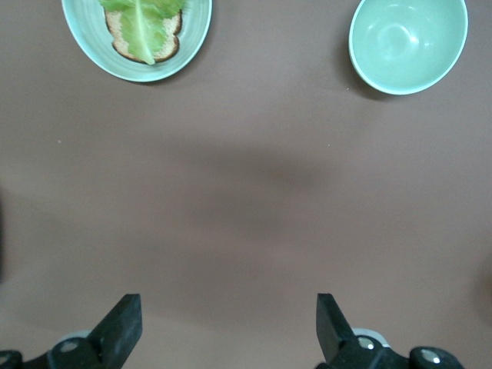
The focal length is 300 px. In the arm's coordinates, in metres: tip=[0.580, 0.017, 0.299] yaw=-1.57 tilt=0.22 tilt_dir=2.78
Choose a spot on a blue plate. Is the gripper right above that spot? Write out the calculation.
Blue plate: pixel (84, 14)
Where the gripper would land: (257, 170)
Offset right in the image ≈ -0.232 m
Offset up in the image ≈ 0.219 m
Image right, in the arm's axes = (cos(yaw), sin(yaw)) = (cos(-1.57), sin(-1.57)) = (0.001, -1.000)
Image up, in the arm's axes = (-sin(yaw), cos(yaw)) = (1.000, 0.001)
Move = offset right × image right + offset up × image up = -0.232 × (0.001, -1.000) + 0.219 × (1.000, 0.001) = (0.219, 0.232) m
New position = tip + move = (0.580, 0.017) + (0.219, 0.232) = (0.799, 0.249) m
Length of the move = √(0.219² + 0.232²) = 0.319 m
Lined up (within 0.02 m)? 0.319 ≥ 0.02, so no
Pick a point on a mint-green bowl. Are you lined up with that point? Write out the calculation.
Mint-green bowl: pixel (405, 42)
Where the gripper would land: (257, 170)
Offset right in the image ≈ 0.196 m
Offset up in the image ≈ 0.173 m
Image right, in the arm's axes = (cos(yaw), sin(yaw)) = (cos(-1.57), sin(-1.57)) = (0.001, -1.000)
Image up, in the arm's axes = (-sin(yaw), cos(yaw)) = (1.000, 0.001)
Move = offset right × image right + offset up × image up = 0.196 × (0.001, -1.000) + 0.173 × (1.000, 0.001) = (0.173, -0.196) m
New position = tip + move = (0.580, 0.017) + (0.173, -0.196) = (0.753, -0.179) m
Length of the move = √(0.173² + (-0.196)²) = 0.261 m
Lined up (within 0.02 m)? 0.261 ≥ 0.02, so no
